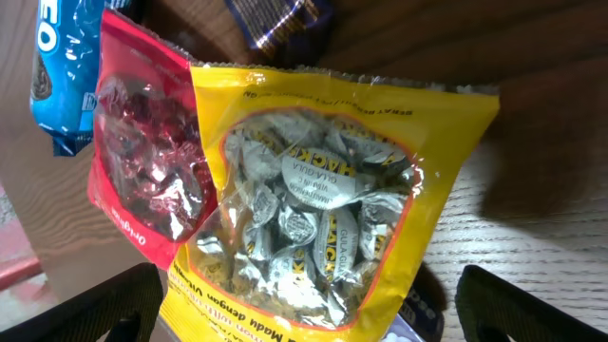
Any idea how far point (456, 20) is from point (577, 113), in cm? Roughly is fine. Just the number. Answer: 5
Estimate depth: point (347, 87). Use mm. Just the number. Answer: 108
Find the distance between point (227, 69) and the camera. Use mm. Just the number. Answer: 119
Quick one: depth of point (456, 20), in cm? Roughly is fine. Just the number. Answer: 10
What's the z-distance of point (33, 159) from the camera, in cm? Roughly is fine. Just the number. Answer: 35
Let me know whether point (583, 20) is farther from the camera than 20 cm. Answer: no
